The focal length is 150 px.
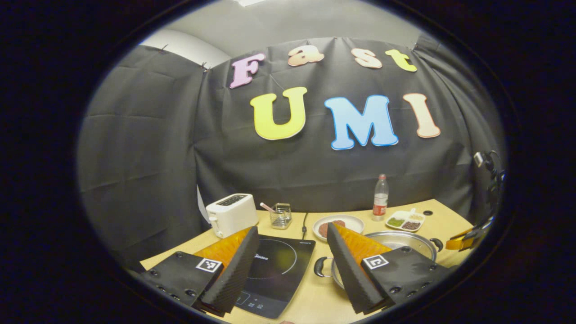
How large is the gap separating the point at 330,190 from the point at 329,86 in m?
0.669

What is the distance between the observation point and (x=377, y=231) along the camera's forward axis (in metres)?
0.439

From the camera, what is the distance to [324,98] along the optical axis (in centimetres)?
70.1

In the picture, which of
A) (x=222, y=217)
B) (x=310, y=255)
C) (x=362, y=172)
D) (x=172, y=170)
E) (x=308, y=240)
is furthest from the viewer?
(x=172, y=170)

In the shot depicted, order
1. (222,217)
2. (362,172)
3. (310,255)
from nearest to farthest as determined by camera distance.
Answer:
1. (310,255)
2. (222,217)
3. (362,172)

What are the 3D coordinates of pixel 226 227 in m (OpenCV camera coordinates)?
(-0.242, 0.283, 0.484)

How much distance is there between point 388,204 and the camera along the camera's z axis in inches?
24.51

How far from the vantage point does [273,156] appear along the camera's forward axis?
782mm

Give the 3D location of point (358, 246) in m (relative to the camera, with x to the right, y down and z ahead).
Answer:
(0.057, 0.074, 0.087)

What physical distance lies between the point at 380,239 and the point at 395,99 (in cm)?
80.5

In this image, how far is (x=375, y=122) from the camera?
0.619 metres

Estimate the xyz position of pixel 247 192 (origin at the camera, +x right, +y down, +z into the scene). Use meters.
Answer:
(-0.249, 0.199, 0.859)

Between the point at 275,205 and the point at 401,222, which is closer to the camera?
the point at 401,222

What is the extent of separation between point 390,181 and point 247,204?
73.7 centimetres

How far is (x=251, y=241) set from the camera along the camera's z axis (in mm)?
114

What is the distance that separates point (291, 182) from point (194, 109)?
1.059 m

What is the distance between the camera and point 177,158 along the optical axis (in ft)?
2.673

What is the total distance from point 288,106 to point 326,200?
633mm

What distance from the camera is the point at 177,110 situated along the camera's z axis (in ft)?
2.682

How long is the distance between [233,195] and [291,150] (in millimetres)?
402

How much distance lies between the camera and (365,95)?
0.631 m

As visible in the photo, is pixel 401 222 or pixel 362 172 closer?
pixel 401 222
